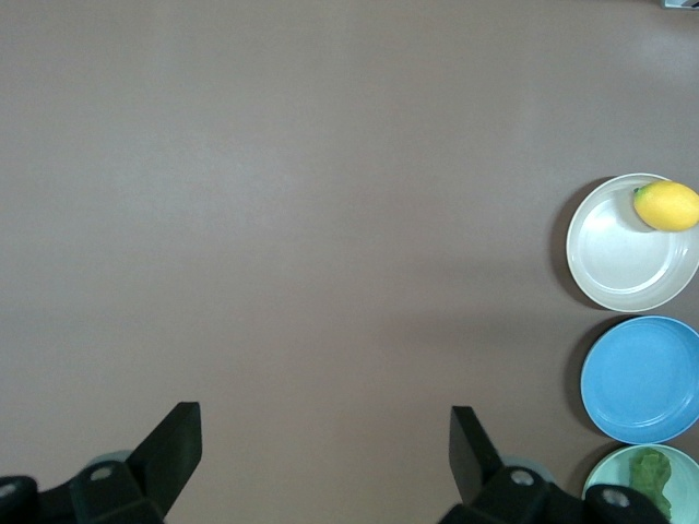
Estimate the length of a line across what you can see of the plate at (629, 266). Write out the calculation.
Real span ≈ 19.7 cm
Edges: (594, 190), (667, 300)
Span in the image = √((667 − 594)² + (300 − 190)²) = 132 px
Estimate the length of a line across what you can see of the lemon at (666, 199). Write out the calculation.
Real span ≈ 6.8 cm
Edges: (666, 180), (666, 230)
Span in the image = 230 − 180 = 50 px
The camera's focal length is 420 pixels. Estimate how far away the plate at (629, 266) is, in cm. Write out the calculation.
Depth = focal length × real span / span in the image = 420 × 19.7 / 132 = 62.7 cm
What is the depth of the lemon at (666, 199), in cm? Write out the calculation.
Depth = focal length × real span / span in the image = 420 × 6.8 / 50 = 57.1 cm
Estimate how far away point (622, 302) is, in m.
0.613
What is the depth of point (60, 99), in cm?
58.8
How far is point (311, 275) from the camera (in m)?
0.617
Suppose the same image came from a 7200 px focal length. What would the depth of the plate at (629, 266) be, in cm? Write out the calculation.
Depth = focal length × real span / span in the image = 7200 × 19.7 / 132 = 1074.5 cm
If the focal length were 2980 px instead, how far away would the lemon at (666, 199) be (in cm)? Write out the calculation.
Depth = focal length × real span / span in the image = 2980 × 6.8 / 50 = 405.3 cm
